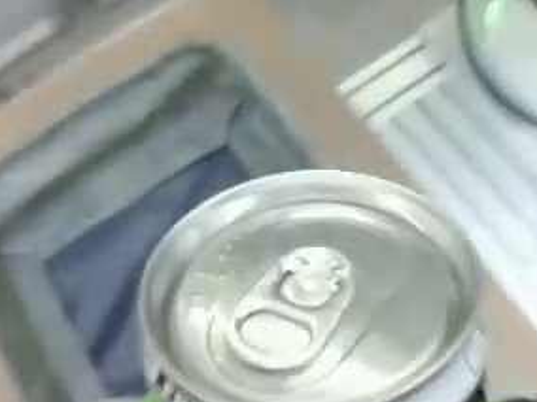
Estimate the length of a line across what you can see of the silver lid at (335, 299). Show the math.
True size ≈ 5.6 cm
Endpoints: (140, 299), (475, 299)
Size in the image = 475 - 140 = 335 px
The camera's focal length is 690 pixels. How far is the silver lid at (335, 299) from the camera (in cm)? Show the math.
Depth = focal length * true size / size in the image = 690 * 5.6 / 335 = 11.5 cm
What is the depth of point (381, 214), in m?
0.12
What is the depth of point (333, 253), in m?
0.12
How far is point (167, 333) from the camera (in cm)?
11.1
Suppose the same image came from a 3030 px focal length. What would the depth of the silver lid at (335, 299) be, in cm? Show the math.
Depth = focal length * true size / size in the image = 3030 * 5.6 / 335 = 50.7 cm
